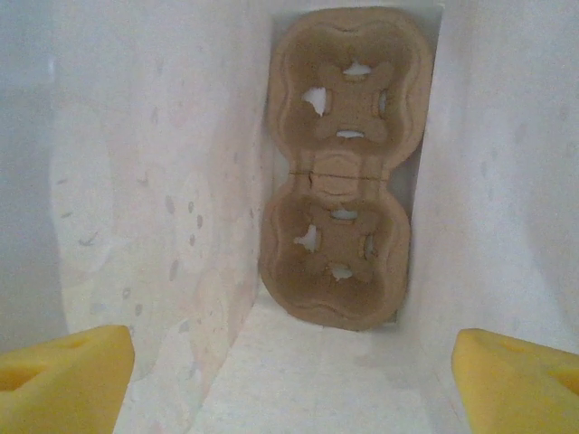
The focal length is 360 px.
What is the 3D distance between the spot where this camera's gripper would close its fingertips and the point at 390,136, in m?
0.209

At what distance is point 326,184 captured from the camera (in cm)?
25.4

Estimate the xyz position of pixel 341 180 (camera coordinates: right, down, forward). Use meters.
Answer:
(0.037, -0.026, 0.248)

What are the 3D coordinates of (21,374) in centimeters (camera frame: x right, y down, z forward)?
(-5.4, 3.2, 7.2)

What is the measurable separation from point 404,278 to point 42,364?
219 millimetres

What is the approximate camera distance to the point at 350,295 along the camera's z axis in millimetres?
270

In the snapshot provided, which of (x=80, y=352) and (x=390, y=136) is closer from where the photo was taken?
(x=80, y=352)

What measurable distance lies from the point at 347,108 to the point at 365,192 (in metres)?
0.076

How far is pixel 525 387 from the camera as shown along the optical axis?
0.067m

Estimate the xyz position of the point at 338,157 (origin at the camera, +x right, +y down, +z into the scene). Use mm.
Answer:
(35, -41, 248)

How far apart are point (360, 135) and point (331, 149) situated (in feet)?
0.146

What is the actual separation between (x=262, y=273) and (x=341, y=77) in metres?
0.164

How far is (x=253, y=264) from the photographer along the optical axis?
270 mm

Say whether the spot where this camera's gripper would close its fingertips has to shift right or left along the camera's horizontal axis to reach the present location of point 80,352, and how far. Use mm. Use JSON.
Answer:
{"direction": "left", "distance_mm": 45}

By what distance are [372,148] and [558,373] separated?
199mm

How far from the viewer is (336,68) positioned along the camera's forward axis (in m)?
0.275

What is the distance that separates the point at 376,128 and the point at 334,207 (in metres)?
0.072

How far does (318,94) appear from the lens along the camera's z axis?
28.4 centimetres

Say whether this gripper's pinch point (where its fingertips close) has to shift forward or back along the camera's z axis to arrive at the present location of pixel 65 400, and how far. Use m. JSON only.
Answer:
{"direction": "back", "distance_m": 0.026}

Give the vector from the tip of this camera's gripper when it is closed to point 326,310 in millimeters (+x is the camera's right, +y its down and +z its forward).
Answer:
(26, 34, 164)

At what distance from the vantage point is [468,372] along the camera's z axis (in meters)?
0.087

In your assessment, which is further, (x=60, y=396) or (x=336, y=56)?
(x=336, y=56)

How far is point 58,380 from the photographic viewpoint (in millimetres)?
66

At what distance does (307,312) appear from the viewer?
0.861 feet

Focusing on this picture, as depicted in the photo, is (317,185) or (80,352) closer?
(80,352)
